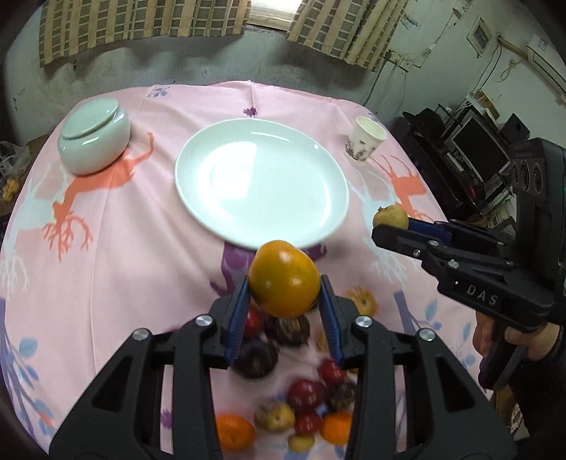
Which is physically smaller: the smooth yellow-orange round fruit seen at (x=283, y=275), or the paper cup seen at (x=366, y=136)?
the smooth yellow-orange round fruit
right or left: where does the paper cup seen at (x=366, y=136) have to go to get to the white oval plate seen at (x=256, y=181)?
left
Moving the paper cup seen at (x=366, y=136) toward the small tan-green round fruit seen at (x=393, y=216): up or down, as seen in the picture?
down
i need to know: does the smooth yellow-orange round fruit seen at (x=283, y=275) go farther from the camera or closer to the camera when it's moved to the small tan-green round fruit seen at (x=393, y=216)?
farther
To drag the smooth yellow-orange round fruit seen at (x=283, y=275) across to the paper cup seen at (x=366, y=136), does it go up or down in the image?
up
